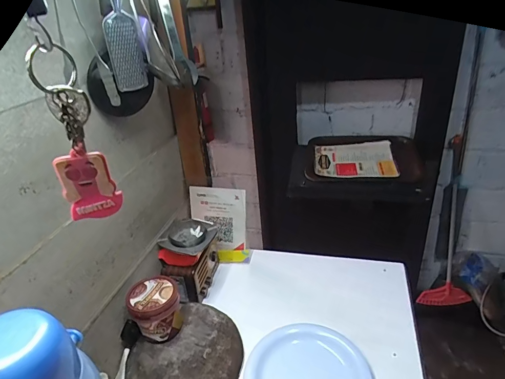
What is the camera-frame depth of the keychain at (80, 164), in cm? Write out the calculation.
Opposite edges: (38, 43), (101, 218)
Physical size across the line of sight ≈ 10.2 cm
Size in pixels = √((101 - 38)² + (218 - 43)²) = 186 px
Focal length ≈ 350 px
Distance = focal length · physical size / size in pixels = 350 · 10.2 / 186 = 19.2 cm
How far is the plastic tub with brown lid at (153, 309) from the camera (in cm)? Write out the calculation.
Opposite edges: (158, 275), (158, 342)
Physical size across the line of sight ≈ 12.8 cm
Size in pixels = 342 - 275 = 67 px
Distance = focal length · physical size / size in pixels = 350 · 12.8 / 67 = 66.9 cm
